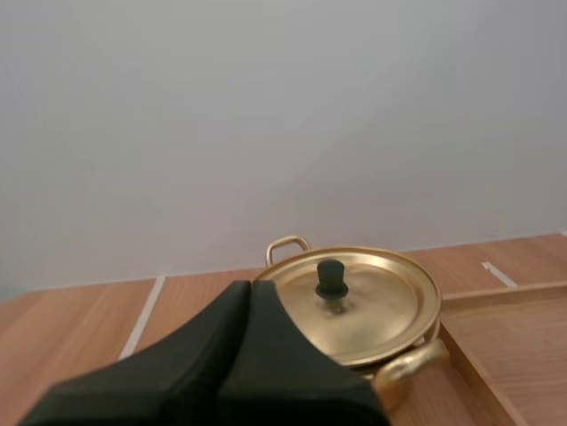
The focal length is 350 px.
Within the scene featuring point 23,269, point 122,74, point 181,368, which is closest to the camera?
point 181,368

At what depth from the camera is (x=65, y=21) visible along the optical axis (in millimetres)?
392

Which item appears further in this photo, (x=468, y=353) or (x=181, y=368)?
(x=468, y=353)

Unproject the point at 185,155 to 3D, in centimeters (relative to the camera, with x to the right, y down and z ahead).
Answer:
(-12.4, -7.4, 44.4)

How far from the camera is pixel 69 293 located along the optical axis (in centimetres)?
57.0

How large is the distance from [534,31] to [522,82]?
0.06 metres

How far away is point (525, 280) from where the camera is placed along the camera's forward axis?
464mm

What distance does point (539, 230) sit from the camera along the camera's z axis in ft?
1.62

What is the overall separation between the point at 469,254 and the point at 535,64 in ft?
0.92

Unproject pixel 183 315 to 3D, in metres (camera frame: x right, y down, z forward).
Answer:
(-0.131, 0.135, 0.461)

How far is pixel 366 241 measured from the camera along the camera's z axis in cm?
49.0

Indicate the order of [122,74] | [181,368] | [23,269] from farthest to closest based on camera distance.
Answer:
1. [23,269]
2. [122,74]
3. [181,368]

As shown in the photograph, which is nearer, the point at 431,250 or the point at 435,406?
the point at 435,406

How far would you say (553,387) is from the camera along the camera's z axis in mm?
294

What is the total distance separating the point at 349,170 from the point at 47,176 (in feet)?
1.27

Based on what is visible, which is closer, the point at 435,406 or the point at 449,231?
the point at 435,406

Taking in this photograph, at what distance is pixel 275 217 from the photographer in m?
0.47

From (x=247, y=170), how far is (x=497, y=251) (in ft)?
1.39

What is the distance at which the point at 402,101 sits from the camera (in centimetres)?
43.2

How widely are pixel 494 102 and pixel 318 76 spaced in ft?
0.75

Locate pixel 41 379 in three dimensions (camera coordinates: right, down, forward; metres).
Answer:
(-0.269, 0.186, 0.390)

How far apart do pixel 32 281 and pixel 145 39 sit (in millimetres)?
366

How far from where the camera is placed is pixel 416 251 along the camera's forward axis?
1.644 ft
